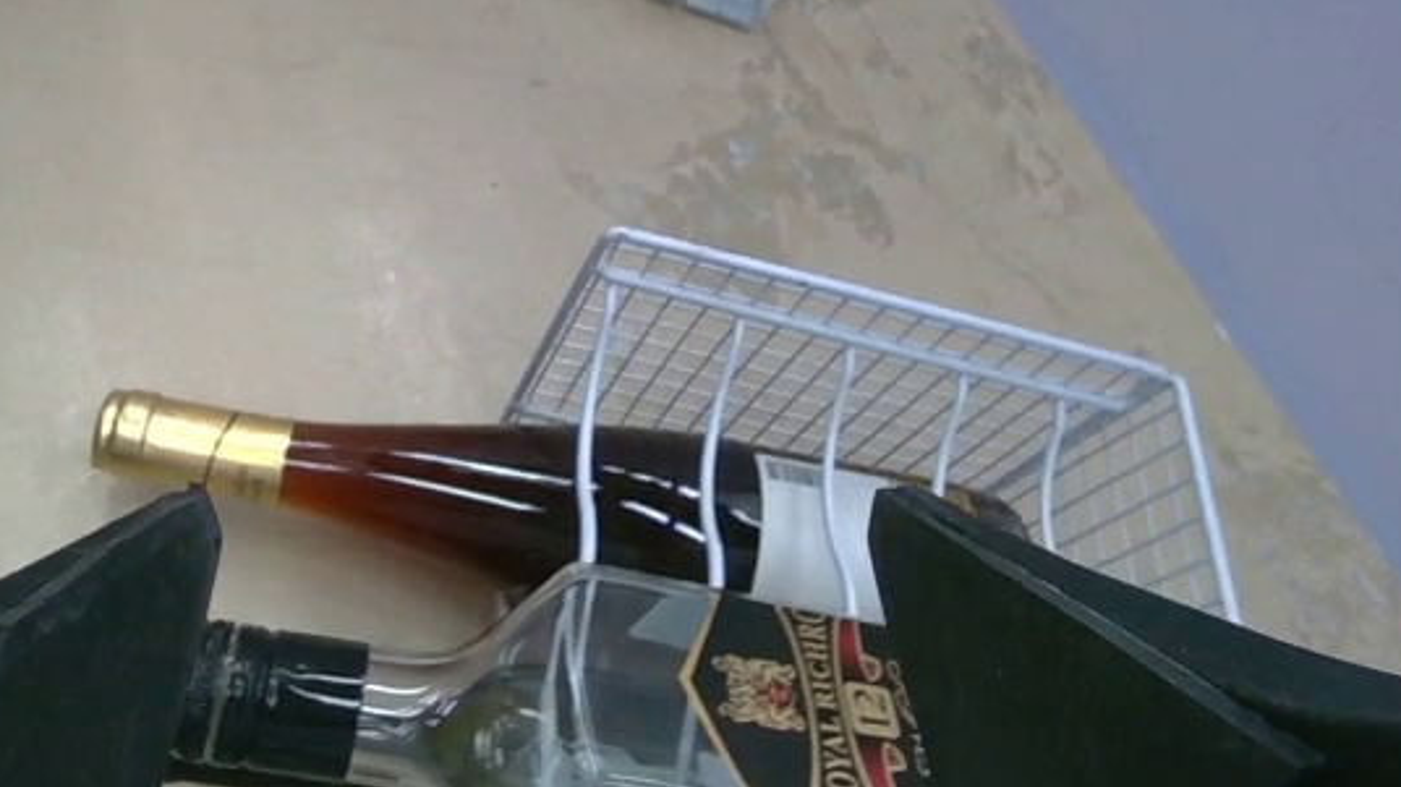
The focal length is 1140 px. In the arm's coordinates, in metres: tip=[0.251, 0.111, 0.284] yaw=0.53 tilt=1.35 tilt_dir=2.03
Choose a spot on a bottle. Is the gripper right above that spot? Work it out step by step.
Bottle: pixel (461, 487)
Going straight down, the gripper lands at: (384, 718)
Offset right in the picture ≈ 0.034 m
Offset up in the picture ≈ 0.092 m
Picture right, in the arm's axes = (cos(yaw), sin(yaw)) = (cos(0.53), sin(0.53)) = (0.863, 0.506)
Picture up, in the arm's axes = (-sin(yaw), cos(yaw)) = (-0.506, 0.863)
Move = offset right × picture right + offset up × picture up = 0.034 × (0.863, 0.506) + 0.092 × (-0.506, 0.863) = (-0.017, 0.097) m
Goal = tip + move = (0.251, 0.111) + (-0.017, 0.097) = (0.234, 0.208) m
Distance to move = √((-0.017)² + 0.097²) = 0.098 m
Lined up (within 0.02 m)? 0.098 ≥ 0.02, so no
